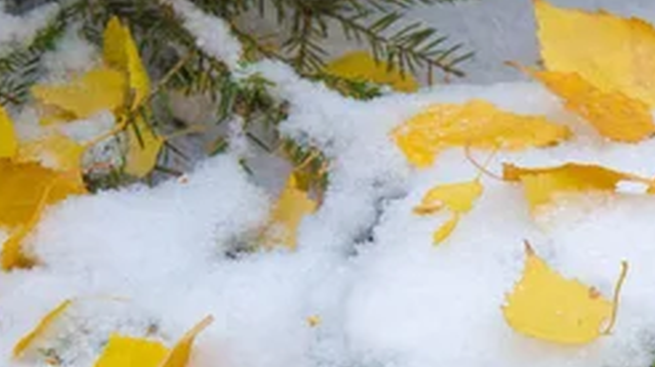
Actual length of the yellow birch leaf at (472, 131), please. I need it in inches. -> Around 1.8 in, longest side.
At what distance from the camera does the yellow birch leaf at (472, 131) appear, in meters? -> It's roughly 0.584 m from the lens.
